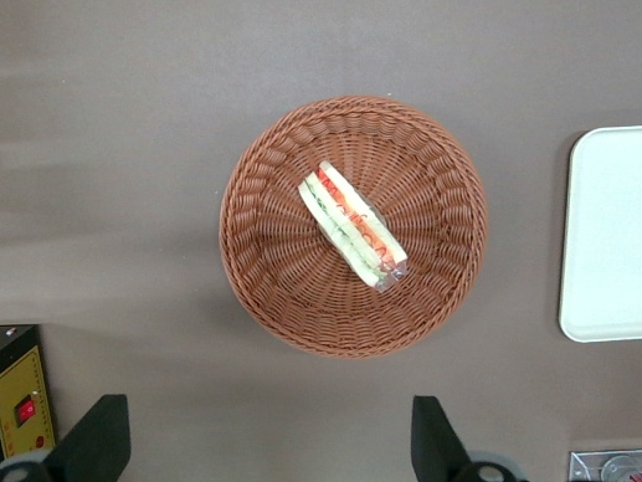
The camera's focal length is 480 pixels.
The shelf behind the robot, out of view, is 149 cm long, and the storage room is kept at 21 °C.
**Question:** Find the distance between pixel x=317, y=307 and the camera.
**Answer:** about 589 millimeters

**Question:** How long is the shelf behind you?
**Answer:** 149 cm

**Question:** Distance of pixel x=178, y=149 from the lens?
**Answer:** about 555 millimeters

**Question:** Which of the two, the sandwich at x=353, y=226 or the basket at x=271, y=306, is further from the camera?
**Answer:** the basket

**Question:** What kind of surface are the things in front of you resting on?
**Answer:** A plain, smooth grey surface

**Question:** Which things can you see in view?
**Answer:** Wrapped sandwich, wicker basket, white tray, yellow-and-black box with red switch, clear item in the corner, black gripper fingers

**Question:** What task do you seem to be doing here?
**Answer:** Picking or placing a wrapped sandwich

